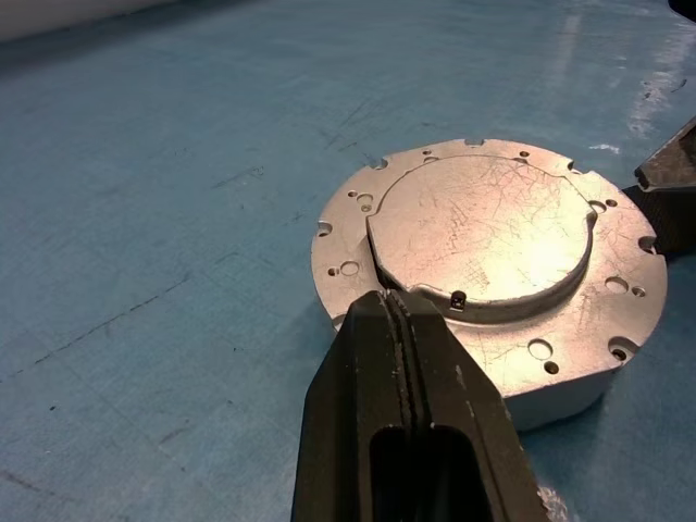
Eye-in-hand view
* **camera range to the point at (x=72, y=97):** 30cm
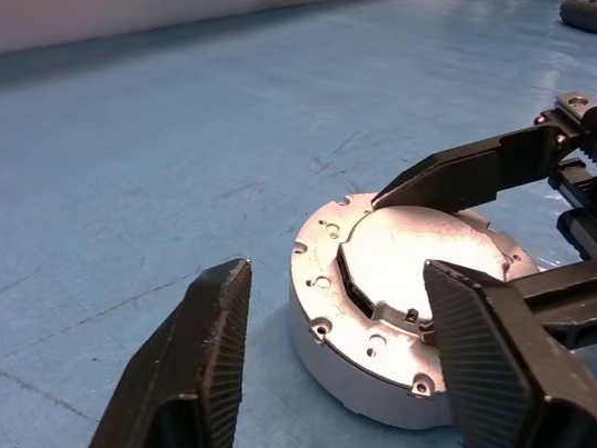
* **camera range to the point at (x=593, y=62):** 47cm
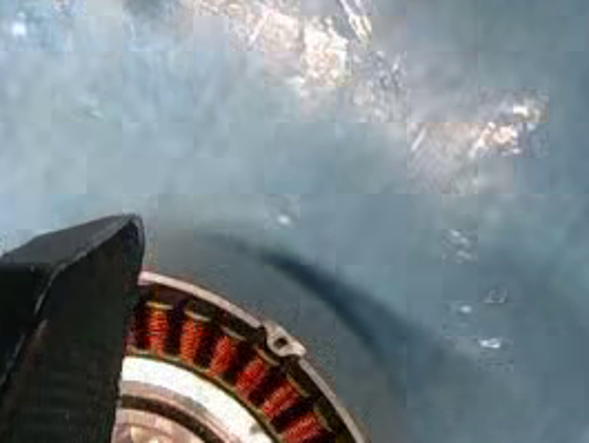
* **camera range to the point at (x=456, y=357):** 16cm
